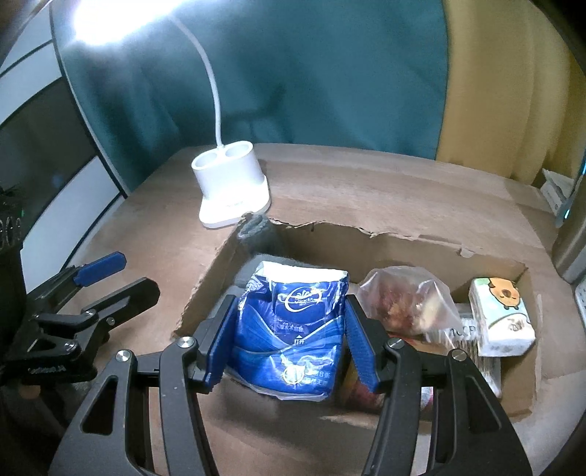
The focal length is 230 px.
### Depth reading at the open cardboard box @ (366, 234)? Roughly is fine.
155 millimetres

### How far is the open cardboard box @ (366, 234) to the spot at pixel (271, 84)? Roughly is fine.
325 millimetres

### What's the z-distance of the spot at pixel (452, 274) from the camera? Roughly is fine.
140 millimetres

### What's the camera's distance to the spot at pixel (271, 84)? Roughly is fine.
322 millimetres

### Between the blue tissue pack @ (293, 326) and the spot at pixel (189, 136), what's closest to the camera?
The blue tissue pack @ (293, 326)

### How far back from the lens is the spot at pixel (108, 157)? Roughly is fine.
376 millimetres

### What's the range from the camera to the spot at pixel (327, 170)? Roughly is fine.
341 millimetres

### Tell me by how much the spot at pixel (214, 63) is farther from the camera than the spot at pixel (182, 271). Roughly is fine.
51 millimetres

